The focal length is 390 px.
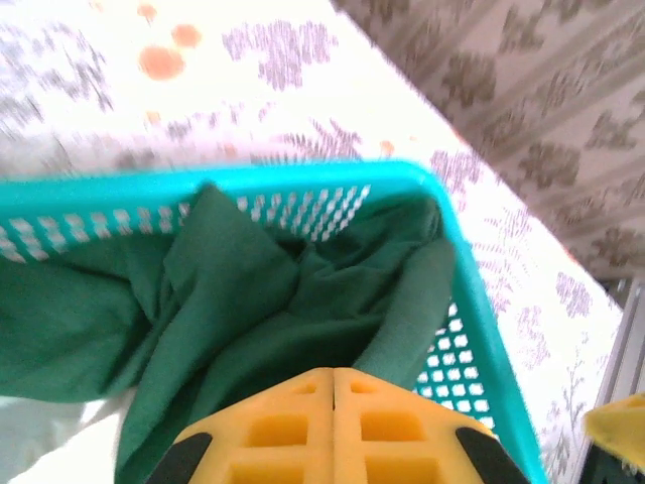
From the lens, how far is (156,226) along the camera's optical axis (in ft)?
0.71

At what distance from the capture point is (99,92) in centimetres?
30.3

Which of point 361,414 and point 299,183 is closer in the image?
point 361,414

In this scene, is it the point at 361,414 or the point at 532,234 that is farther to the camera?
the point at 532,234

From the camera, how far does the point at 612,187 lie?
43.1 centimetres

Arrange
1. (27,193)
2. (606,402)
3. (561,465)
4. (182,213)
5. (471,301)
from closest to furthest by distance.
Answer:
(27,193) < (182,213) < (471,301) < (561,465) < (606,402)

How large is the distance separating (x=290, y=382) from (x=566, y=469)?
1.352 ft

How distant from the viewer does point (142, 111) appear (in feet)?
1.02

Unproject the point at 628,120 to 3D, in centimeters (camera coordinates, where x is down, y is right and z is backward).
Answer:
(-11.9, 29.5, -37.8)

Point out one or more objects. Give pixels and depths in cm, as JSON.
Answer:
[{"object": "dark green t-shirt", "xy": [253, 314], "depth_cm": 21.5}, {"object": "teal basket", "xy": [303, 174], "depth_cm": 23.2}]

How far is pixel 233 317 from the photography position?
207 millimetres

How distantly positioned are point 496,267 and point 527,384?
117 millimetres

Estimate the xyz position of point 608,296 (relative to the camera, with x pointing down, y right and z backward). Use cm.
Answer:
(6.5, 33.8, -46.5)

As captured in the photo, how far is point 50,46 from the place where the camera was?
0.980ft

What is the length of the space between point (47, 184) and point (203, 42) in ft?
0.77

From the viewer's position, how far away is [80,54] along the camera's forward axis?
1.002 ft

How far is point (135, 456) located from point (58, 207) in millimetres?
120

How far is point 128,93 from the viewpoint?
312 mm
